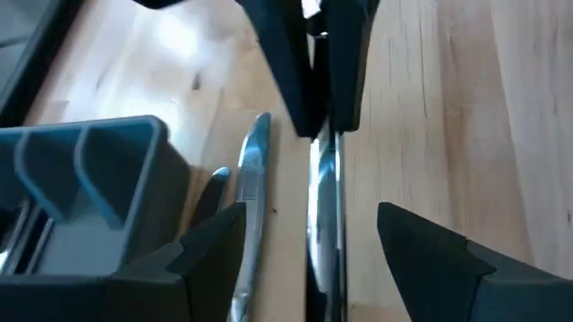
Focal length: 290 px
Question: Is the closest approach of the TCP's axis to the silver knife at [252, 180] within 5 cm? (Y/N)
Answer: Y

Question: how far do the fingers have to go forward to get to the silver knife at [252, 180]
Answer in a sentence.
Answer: Along where the gripper points, the separation between its tips and the silver knife at [252, 180] is 6.7 cm.

